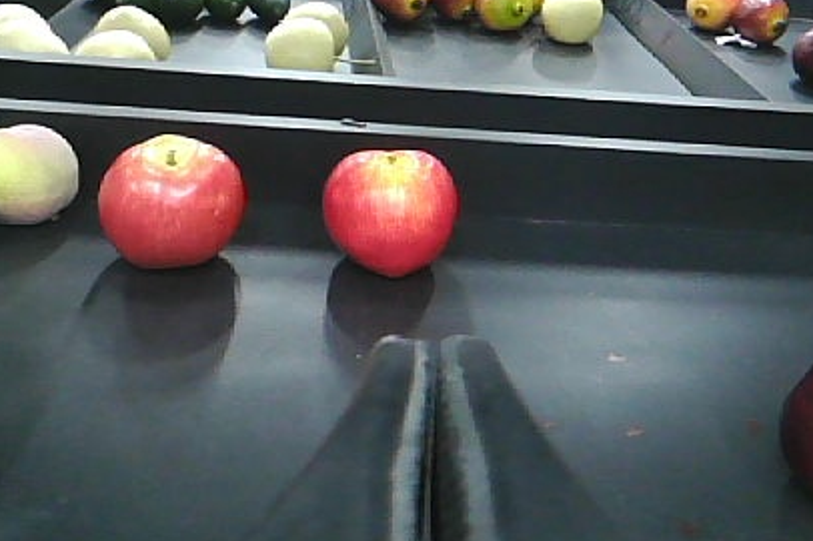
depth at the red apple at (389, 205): 70.0 cm.
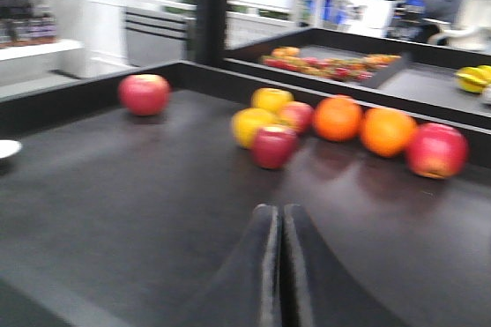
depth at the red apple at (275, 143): 73.7 cm.
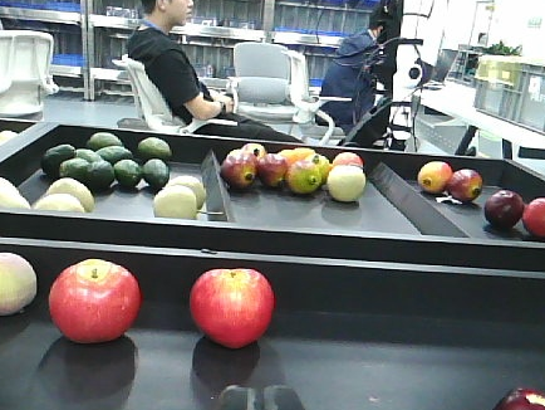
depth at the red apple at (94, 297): 67.8 cm.
